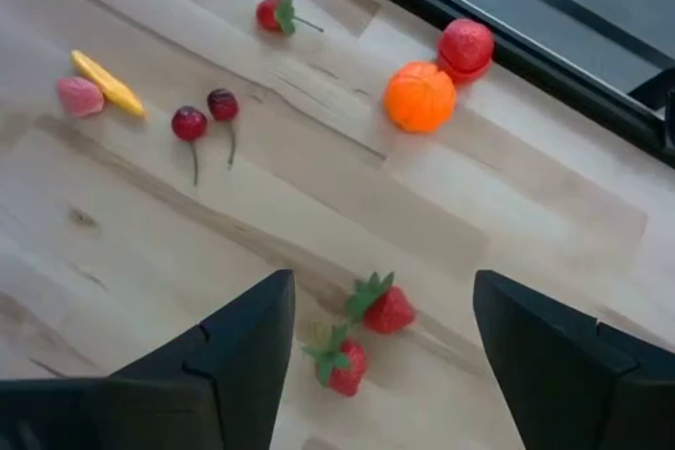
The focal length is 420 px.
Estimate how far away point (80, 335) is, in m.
0.26
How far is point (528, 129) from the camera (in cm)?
34.1
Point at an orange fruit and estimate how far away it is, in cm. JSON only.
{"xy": [419, 97], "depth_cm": 29.6}
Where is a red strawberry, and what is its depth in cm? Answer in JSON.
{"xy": [276, 10], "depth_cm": 31.3}
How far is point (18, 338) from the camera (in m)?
0.25
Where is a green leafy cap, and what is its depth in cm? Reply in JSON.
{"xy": [371, 289], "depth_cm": 26.9}
